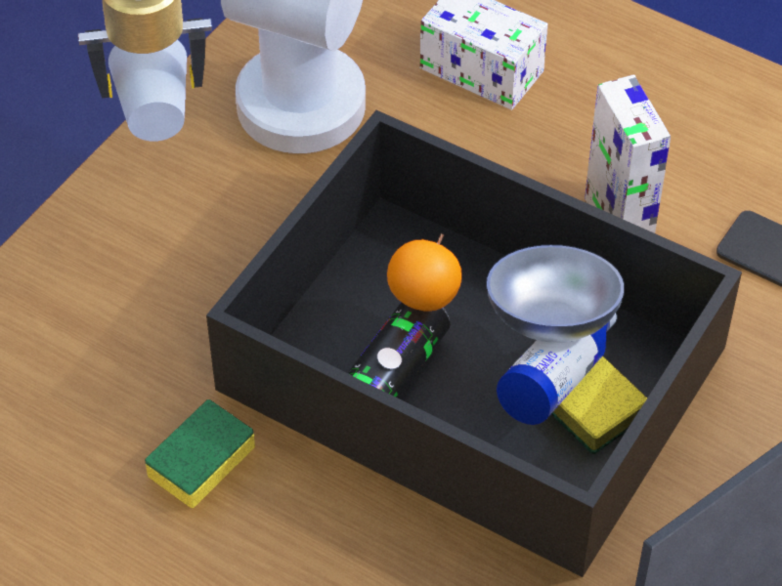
<question>what is distance between the cup at (152, 90) and the bottle at (548, 375)
[m] Roughly is fine.</question>
<answer>0.4</answer>
<question>How far is the box at (484, 48) to the coin at (389, 358) in m? Roughly is fine.</question>
<answer>0.4</answer>
<question>Of the cup at (152, 90) and the spot at (386, 76), which has the smaller depth?</question>
<answer>cup at (152, 90)</answer>
<question>The bottle at (548, 375) vs the spot at (359, 111): is the first one nearer the camera? Yes or no?</question>
<answer>yes</answer>
<question>Is the box at (484, 48) farther from the camera than the spot at (493, 519)? Yes or no?</question>
<answer>yes</answer>
<question>Report the depth value at the coin at (389, 358). [m] Roughly is fine.</question>
<answer>1.9</answer>
<question>In this picture, how far from the camera is the spot at (312, 562) in m? Roughly is fine.</question>
<answer>1.8</answer>
